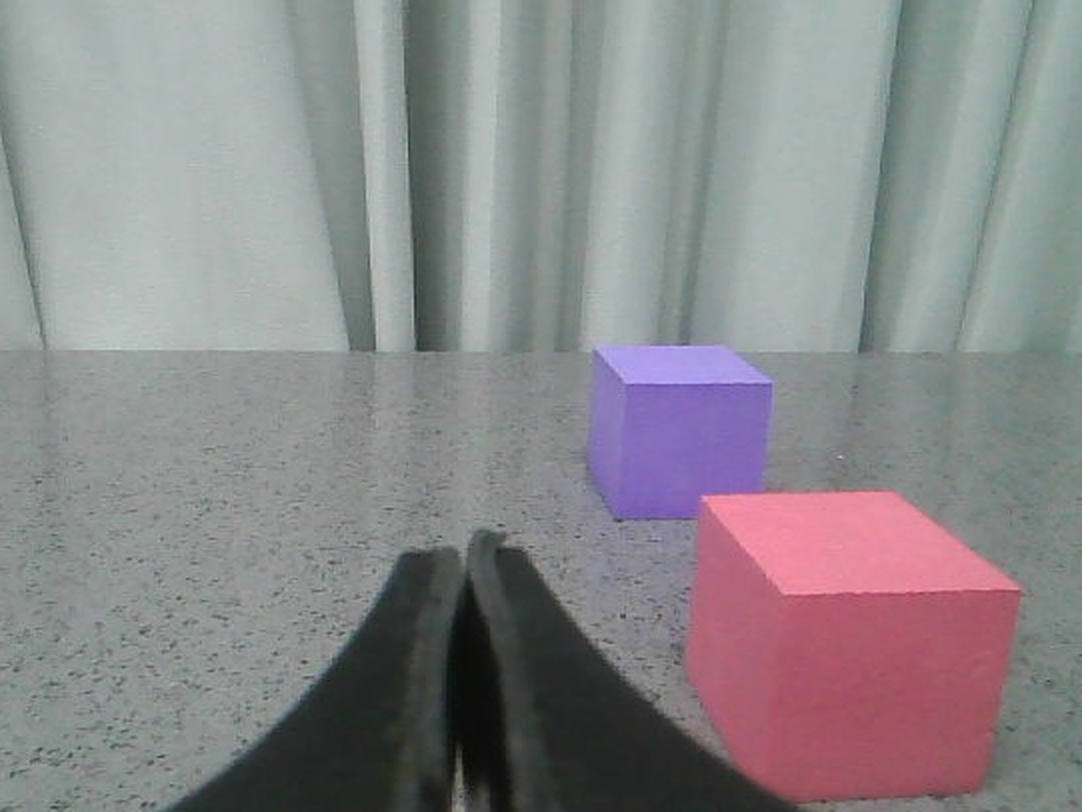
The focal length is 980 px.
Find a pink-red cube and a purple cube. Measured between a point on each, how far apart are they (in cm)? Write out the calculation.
Pink-red cube: at (849, 641), depth ≈ 23.7 cm
Purple cube: at (679, 425), depth ≈ 39.8 cm
Difference in the image plane ≈ 4.5 cm
Depth difference = 39.8 − 23.7 = 16.1 cm
Total distance = √(difference in the image plane² + depth difference²) = √(4.5² + 16.1²) = 16.7 cm
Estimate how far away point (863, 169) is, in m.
0.65
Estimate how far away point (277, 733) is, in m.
0.08
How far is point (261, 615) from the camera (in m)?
0.33
